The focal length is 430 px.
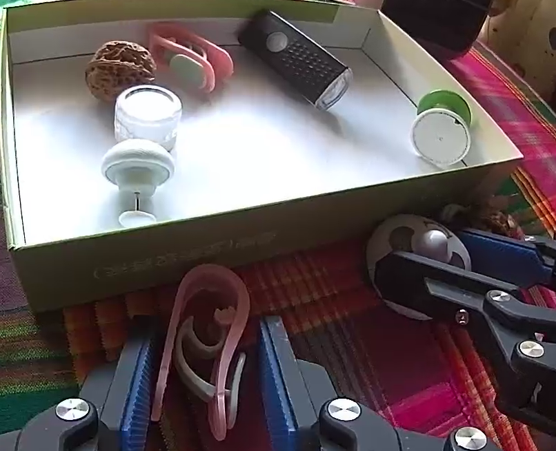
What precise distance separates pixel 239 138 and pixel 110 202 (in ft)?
0.228

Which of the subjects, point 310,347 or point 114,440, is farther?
point 310,347

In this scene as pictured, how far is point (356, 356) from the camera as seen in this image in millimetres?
143

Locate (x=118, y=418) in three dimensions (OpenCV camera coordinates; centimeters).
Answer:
(-3.0, 3.9, 7.3)

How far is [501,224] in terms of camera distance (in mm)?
182

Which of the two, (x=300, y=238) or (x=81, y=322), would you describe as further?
(x=300, y=238)

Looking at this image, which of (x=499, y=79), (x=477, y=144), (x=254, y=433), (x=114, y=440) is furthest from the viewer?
(x=499, y=79)

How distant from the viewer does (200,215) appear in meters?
0.111

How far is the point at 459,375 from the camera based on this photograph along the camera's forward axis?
0.152 meters

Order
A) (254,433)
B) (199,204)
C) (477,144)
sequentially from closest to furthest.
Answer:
(254,433) → (199,204) → (477,144)

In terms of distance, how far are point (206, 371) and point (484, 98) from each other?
329mm

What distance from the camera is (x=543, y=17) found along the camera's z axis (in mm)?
705

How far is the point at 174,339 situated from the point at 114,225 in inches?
2.03

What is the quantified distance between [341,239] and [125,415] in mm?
113

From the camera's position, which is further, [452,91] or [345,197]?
[452,91]

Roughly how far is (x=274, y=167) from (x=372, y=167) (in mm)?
54

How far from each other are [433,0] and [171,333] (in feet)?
1.027

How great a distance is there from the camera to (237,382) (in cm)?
11.6

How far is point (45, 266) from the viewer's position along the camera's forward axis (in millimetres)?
97

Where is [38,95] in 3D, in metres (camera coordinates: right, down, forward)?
(-0.110, -0.062, 0.169)

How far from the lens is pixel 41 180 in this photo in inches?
5.58

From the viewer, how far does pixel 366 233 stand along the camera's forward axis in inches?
6.82

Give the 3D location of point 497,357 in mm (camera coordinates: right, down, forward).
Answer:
(60, 35, 100)
